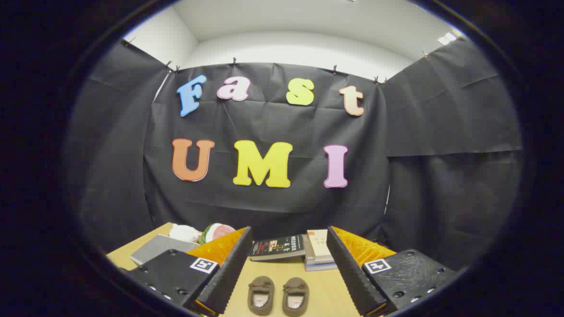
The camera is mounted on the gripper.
Prompt: Where along the depth axis is point [362, 154], counting from the camera?
Response: 37.0in from the camera.

Prompt: how far away is point [208, 116] from point [382, 70]
Response: About 64.5in.

Prompt: Please tell me the depth of point [391, 94] as seen from the camera.
Response: It's about 33.8in away.

Prompt: how far is point [239, 223] from point [340, 146] in real life
Response: Straight line: 34.0in.

Prompt: From this vantage point, how far off is point [235, 141]?
Response: 37.1in or so.

